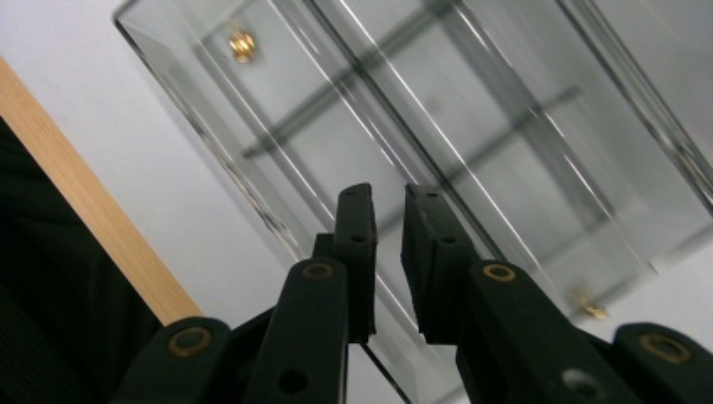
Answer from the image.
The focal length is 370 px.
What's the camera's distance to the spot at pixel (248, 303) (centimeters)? 18.0 centimeters.
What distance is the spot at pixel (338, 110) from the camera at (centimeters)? 16.5 centimeters.
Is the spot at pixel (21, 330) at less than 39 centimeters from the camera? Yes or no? Yes.
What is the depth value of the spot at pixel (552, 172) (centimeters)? 16.2 centimeters.
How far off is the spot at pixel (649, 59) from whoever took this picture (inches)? 6.0 inches.
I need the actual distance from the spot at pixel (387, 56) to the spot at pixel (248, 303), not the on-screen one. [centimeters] 13.4 centimeters.
